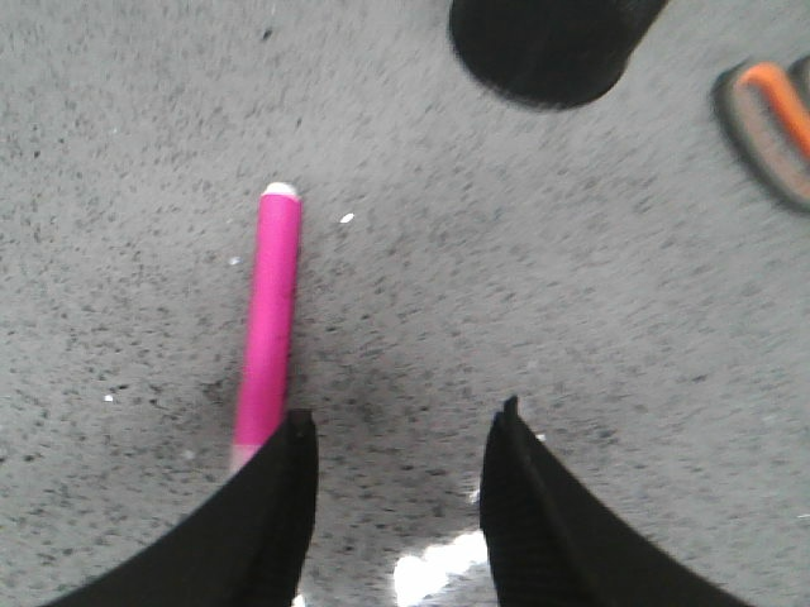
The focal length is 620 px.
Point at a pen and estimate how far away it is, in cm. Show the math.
Location: (266, 331)
Edges: (247, 327), (291, 331)
Size in the image = √((291 − 247)² + (331 − 327)²) = 44 px
Real size ≈ 1.6 cm
Distance = focal length × real size / size in the image = 620 × 1.6 / 44 = 22.5 cm
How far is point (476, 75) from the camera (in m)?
0.271
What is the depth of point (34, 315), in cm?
23.3
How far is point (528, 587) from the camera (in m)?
0.089
